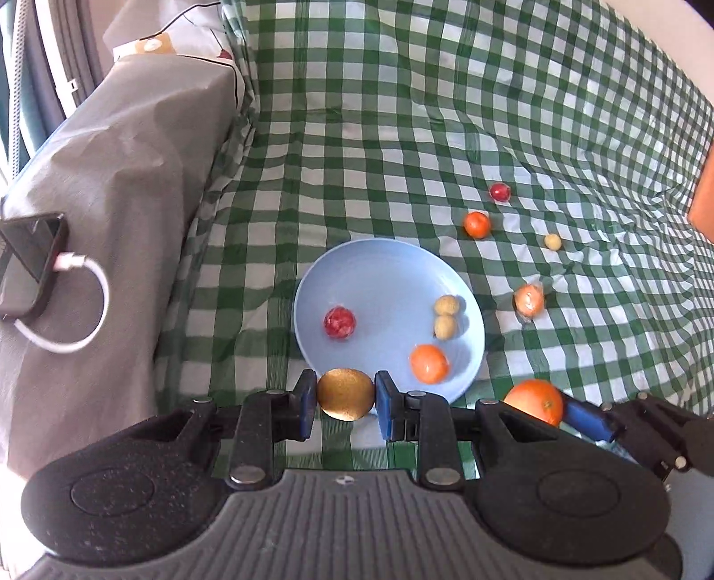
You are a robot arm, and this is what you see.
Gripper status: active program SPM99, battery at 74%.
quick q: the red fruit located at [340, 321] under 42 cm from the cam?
Yep.
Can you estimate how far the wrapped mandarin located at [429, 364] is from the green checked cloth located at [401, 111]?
43.5 cm.
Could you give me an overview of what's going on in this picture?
A black gripper is holding a golden-brown, rounded item near a light blue plate with a few small fruit-like items on it. More small red, orange and tan items lie around the plate on a green and white checked cloth. A phone with a white cable plugged in rests on grey fabric at the left.
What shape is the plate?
The plate is round.
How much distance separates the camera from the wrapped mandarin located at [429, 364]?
30.0 cm.
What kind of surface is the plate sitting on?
It is sitting on a rumpled green and white checked cloth.
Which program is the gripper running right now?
Program SPM99
